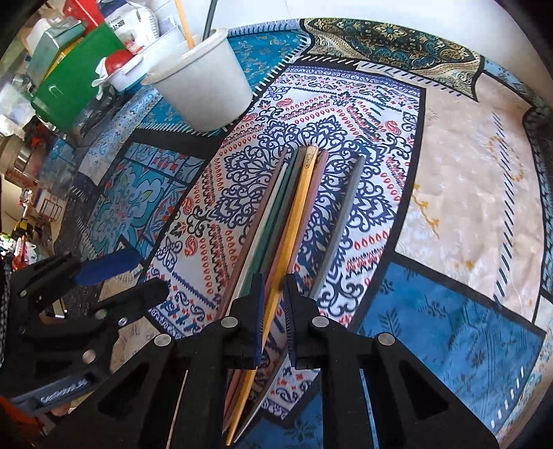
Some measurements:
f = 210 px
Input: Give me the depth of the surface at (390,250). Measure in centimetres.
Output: Around 12.1 cm.
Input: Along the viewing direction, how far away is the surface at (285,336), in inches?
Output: Around 4.8 in.
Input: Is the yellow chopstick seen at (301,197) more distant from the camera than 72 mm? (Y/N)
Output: Y.
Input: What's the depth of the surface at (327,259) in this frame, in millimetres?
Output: Around 130 mm.
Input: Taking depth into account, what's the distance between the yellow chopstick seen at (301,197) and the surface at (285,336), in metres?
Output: Around 0.094 m.
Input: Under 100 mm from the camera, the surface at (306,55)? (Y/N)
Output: N.
